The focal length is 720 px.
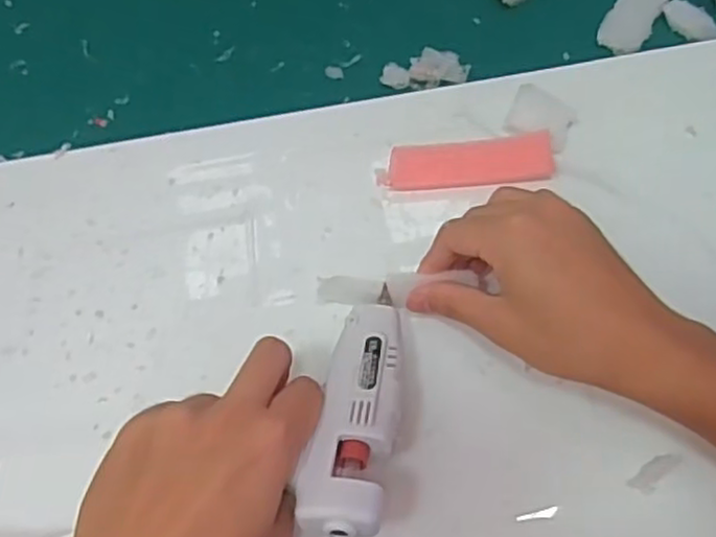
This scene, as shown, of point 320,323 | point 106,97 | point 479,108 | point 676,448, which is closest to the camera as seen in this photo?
point 676,448

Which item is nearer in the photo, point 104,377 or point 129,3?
point 104,377

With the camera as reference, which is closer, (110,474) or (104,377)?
(110,474)

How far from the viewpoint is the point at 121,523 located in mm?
286

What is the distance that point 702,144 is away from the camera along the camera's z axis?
41.9 cm

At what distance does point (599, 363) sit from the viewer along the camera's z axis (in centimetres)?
31.1

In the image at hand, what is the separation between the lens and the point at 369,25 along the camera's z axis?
51.1 cm

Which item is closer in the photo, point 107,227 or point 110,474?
point 110,474

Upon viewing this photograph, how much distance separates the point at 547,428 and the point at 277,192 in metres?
0.21

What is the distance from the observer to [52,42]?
0.55 metres

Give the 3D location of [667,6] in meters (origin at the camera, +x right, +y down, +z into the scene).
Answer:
(0.213, -0.180, 0.471)

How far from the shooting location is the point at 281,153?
46.4 centimetres

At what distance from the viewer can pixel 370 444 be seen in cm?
33.7

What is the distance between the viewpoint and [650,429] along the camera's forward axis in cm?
35.5

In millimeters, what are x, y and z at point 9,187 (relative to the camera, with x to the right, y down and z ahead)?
(-218, -52, 484)

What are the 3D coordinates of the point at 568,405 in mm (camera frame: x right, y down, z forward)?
(109, 70, 366)

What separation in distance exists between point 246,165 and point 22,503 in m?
0.22

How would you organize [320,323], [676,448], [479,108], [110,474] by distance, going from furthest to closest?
[479,108] → [320,323] → [676,448] → [110,474]

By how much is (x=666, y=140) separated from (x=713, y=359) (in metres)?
0.17

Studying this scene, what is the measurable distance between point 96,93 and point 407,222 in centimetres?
24.9

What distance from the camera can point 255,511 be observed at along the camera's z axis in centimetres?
29.7

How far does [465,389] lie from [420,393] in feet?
0.08

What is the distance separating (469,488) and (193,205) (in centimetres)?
23.4
